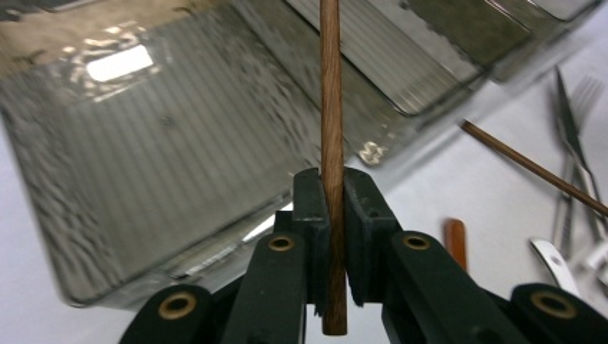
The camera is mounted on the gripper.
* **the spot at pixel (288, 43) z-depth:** 26 cm
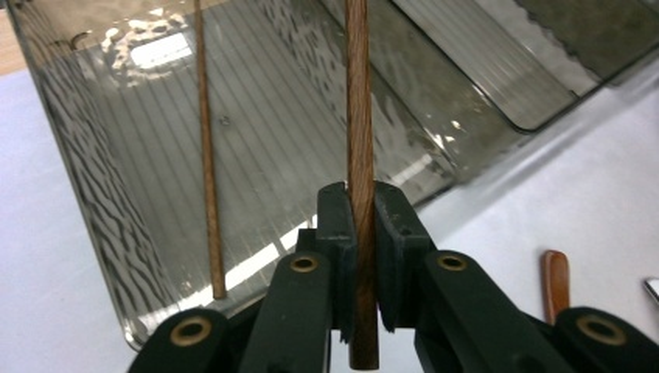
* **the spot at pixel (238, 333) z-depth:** 6 cm
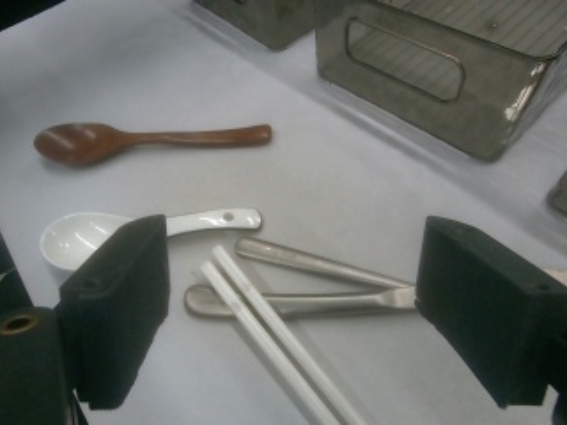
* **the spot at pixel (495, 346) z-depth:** 8 cm
